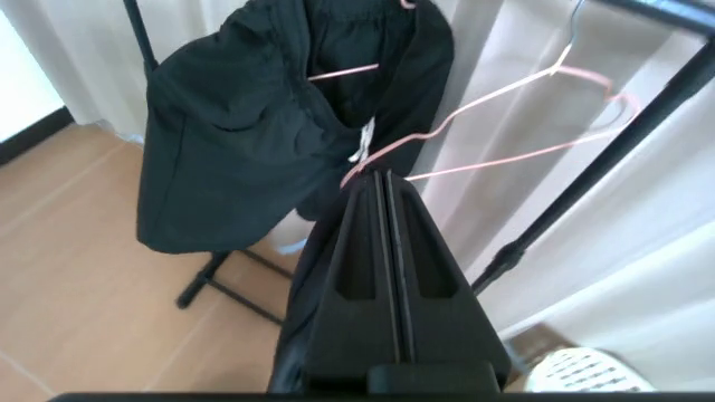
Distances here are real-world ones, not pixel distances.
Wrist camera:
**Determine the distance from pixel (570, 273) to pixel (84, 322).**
57.7 inches

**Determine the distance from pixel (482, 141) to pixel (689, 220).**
14.2 inches

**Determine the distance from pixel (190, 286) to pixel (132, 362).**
11.1 inches

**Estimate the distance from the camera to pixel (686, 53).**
17.2 inches

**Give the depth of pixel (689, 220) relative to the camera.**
23.6 inches

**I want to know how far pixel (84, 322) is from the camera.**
47.0 inches

